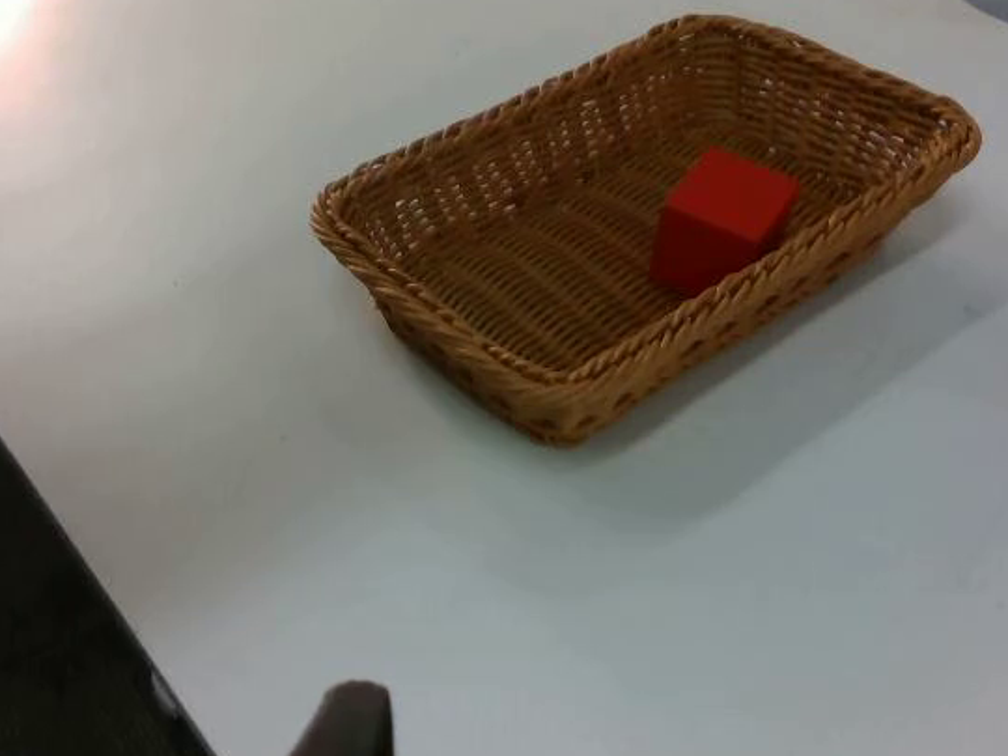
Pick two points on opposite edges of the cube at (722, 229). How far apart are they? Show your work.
Actual size ≈ 5.2 cm
Edges: (666, 206), (771, 249)
Size in the image = √((771 - 666)² + (249 - 206)²) = 113 px
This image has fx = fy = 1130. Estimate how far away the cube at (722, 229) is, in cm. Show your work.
Depth = focal length · actual size / size in the image = 1130 · 5.2 / 113 = 52.0 cm
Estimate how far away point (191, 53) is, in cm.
77.0
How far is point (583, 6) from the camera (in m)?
0.796
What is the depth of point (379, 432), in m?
0.526
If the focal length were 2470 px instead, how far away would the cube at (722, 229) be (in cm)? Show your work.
Depth = focal length · actual size / size in the image = 2470 · 5.2 / 113 = 113.7 cm
